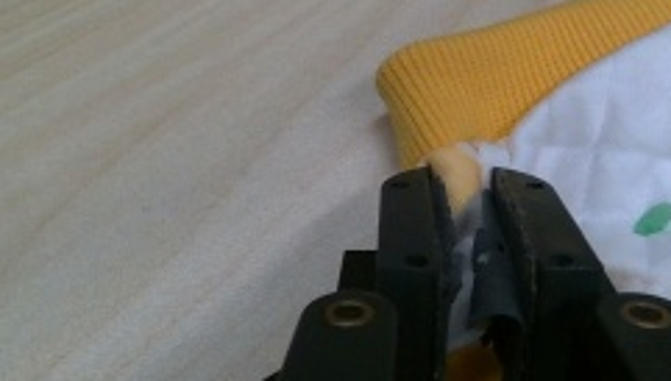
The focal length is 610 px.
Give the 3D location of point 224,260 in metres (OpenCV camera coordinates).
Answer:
(-0.020, 0.013, 0.116)

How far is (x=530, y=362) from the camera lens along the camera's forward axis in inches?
2.81

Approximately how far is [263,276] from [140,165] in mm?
34

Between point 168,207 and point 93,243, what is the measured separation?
0.015 metres

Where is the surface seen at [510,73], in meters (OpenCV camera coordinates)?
(0.029, -0.019, 0.097)

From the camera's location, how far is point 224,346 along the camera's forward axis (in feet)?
0.359

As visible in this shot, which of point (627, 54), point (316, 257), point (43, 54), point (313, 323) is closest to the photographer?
point (313, 323)

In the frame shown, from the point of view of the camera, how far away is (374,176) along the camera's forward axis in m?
0.121

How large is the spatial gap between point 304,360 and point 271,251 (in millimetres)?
55

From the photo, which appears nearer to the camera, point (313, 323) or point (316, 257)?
point (313, 323)

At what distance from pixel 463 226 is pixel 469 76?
0.027 meters

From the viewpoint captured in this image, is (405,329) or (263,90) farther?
(263,90)

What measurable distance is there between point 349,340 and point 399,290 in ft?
0.036

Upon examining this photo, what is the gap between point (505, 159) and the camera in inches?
3.65

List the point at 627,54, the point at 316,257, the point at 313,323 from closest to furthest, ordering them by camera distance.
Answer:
the point at 313,323 < the point at 627,54 < the point at 316,257

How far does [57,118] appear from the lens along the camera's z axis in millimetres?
129

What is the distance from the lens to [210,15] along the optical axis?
138 mm

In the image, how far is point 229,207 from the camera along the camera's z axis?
0.393ft

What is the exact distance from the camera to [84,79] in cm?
13.2

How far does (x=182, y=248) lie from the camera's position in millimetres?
117

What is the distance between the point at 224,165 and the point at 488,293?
0.213 ft

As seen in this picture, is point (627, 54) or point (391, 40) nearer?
point (627, 54)

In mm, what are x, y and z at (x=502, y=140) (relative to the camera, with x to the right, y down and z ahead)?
(27, -8, 94)
